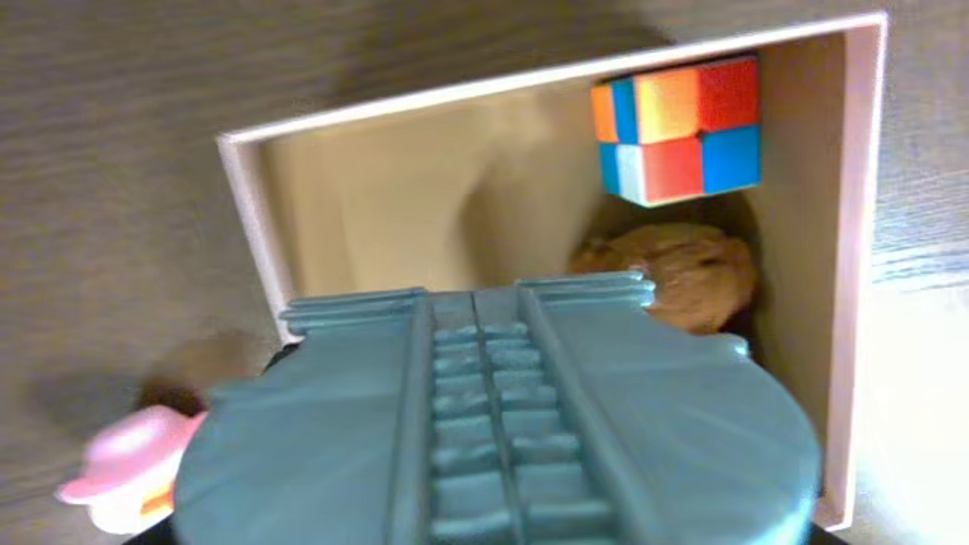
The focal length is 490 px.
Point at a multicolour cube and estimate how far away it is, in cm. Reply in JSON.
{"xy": [677, 114], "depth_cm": 18.8}
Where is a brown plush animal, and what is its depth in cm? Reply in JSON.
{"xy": [698, 264], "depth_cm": 19.8}
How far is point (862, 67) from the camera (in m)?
0.143
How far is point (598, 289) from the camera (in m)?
0.097
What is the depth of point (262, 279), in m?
0.246
